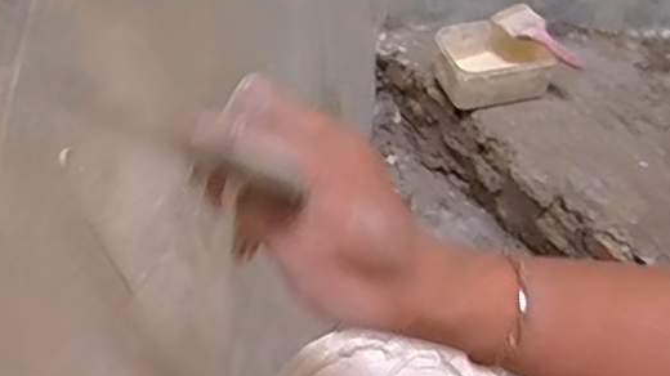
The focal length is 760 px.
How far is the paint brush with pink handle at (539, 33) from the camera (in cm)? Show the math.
Opposite edges: (504, 9), (580, 69)
True size ≈ 16.4 cm
Size in pixels = sqrt((580 - 504)^2 + (69 - 9)^2) = 97 px
Depth = focal length * true size / size in pixels = 760 * 16.4 / 97 = 128.5 cm
